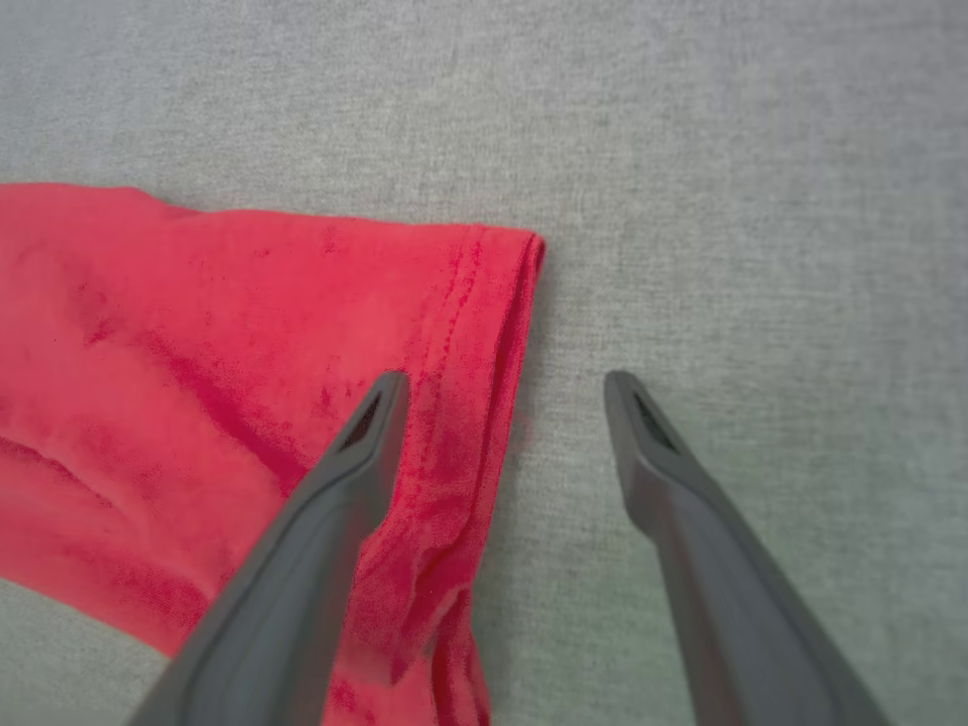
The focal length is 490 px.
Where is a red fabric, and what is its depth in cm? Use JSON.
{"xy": [127, 349], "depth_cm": 15.1}
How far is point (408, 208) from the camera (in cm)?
14.2
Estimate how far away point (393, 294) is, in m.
0.130
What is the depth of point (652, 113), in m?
0.129
